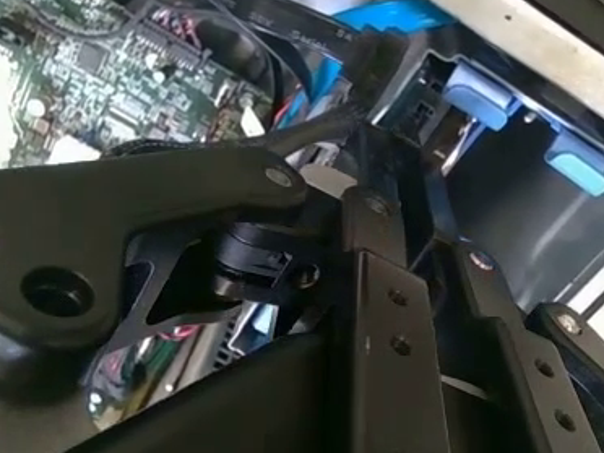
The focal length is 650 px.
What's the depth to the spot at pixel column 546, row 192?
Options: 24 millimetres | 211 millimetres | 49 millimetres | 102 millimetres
211 millimetres
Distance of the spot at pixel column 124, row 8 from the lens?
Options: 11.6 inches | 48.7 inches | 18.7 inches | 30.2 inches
11.6 inches
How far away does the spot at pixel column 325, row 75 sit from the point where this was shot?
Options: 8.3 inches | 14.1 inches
8.3 inches
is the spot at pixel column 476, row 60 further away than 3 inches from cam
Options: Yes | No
Yes
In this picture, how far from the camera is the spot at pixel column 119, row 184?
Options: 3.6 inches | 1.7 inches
3.6 inches
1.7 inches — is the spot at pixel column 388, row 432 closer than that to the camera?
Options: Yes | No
No
